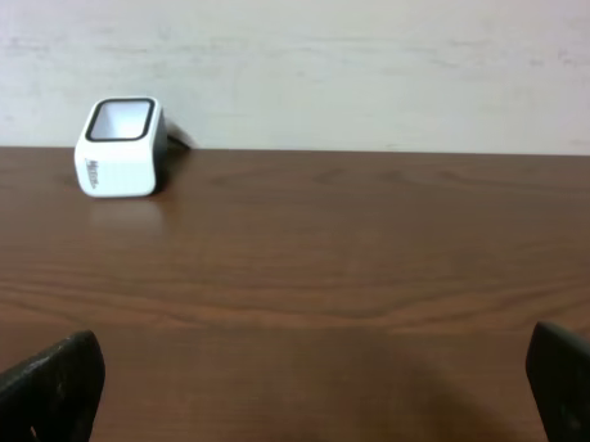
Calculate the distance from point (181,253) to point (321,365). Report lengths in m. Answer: 0.180m.
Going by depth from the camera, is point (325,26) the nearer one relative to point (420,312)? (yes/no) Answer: No.
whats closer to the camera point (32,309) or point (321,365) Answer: Point (321,365).
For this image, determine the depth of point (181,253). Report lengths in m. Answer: 0.397m.
